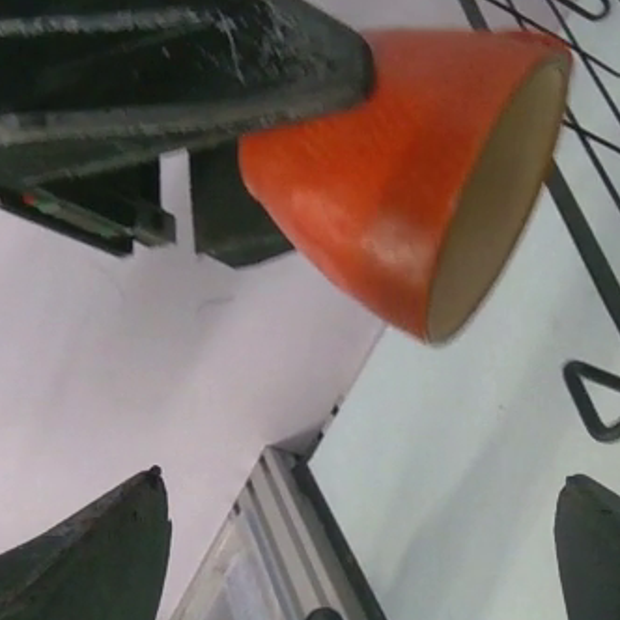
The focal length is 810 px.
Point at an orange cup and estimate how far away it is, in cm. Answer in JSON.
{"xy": [398, 183], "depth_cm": 14.7}
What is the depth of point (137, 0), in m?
0.16
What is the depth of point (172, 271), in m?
0.67
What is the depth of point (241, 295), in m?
0.71
